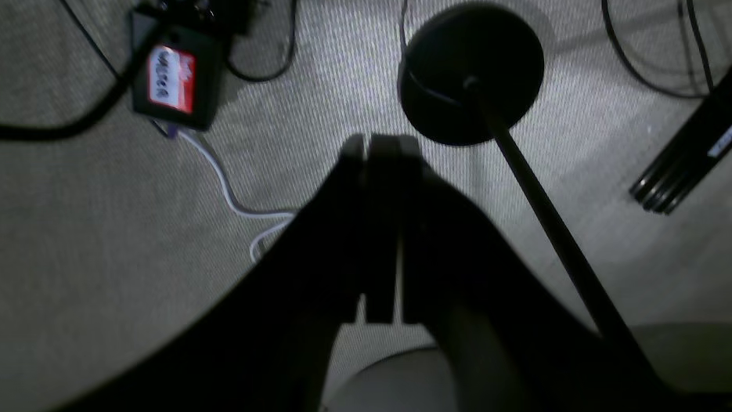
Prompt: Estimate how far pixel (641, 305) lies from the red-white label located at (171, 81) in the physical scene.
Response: 120.3 cm.

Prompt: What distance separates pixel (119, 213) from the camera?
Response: 79.3 cm.

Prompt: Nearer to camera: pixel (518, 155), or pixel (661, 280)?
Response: Pixel (518, 155).

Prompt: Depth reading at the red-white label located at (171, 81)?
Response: 54.6 cm.

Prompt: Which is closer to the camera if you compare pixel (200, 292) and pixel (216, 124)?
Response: Pixel (216, 124).

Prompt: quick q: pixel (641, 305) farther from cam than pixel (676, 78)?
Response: Yes.

